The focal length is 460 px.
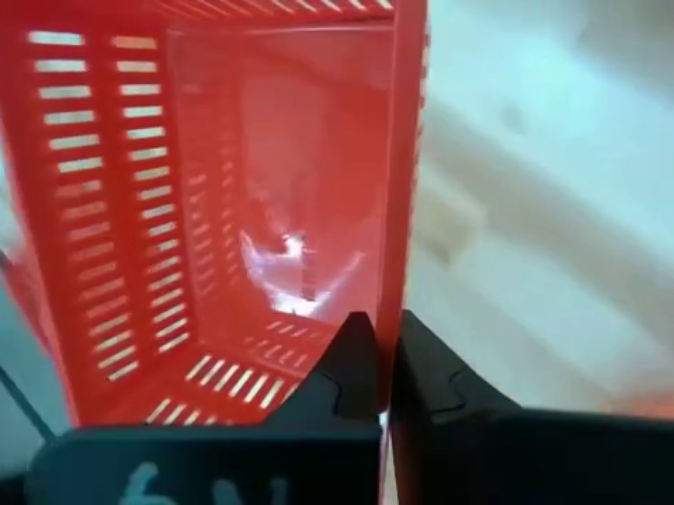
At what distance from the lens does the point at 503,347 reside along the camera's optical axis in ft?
1.06

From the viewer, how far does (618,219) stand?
0.29 m

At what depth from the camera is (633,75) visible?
278 mm

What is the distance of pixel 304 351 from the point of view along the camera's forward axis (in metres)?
0.19

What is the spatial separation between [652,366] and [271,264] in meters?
0.26

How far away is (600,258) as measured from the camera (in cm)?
29.5

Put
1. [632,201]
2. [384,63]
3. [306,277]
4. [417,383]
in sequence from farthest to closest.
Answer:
[632,201] → [306,277] → [384,63] → [417,383]

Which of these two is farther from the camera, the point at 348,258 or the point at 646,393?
the point at 646,393

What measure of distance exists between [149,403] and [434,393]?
0.14m

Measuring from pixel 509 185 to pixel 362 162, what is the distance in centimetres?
17.7

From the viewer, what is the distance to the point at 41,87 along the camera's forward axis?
0.14 metres

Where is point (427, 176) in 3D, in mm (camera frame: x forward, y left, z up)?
(331, -65, 55)

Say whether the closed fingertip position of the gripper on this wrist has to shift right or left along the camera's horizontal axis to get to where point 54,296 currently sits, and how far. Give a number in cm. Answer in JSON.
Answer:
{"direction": "left", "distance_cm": 10.1}

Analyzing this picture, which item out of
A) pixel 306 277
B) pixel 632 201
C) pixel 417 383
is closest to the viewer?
pixel 417 383

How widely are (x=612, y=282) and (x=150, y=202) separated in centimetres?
27.8

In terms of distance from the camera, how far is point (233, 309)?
0.665 feet

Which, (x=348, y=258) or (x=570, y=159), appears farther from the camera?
(x=570, y=159)

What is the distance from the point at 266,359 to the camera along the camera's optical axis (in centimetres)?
18.7

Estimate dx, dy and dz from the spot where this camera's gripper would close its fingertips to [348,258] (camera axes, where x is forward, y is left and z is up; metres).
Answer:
(0.074, 0.002, 0.016)

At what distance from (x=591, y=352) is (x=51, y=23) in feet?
1.10

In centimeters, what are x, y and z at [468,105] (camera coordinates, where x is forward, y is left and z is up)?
(31.6, -9.0, 10.1)

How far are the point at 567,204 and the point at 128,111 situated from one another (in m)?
0.27

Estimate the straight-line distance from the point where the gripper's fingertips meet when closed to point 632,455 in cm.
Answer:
7.6

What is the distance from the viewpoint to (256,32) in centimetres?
16.7

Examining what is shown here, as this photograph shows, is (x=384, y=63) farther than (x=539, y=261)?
No

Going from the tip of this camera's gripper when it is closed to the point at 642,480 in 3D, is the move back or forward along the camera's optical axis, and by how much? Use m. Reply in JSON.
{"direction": "back", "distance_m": 0.075}

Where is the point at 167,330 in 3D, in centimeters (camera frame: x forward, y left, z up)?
(19.0, 7.2, -3.3)
